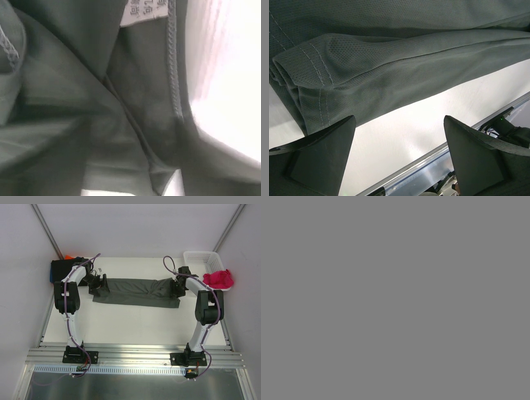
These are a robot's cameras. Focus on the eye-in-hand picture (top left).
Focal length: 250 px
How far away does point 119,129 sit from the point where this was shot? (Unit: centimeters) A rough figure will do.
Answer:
roughly 16 cm
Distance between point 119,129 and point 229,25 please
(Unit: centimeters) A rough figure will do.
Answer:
roughly 10 cm
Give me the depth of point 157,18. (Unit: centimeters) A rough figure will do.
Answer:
roughly 13 cm
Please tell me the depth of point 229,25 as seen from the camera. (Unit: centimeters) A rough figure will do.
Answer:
roughly 15 cm
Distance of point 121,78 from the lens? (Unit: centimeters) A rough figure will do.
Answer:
roughly 15 cm
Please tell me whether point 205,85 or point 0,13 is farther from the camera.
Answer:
point 205,85
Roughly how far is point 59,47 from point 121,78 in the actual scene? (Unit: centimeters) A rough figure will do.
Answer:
roughly 4 cm
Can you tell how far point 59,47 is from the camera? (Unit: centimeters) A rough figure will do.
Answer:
roughly 14 cm
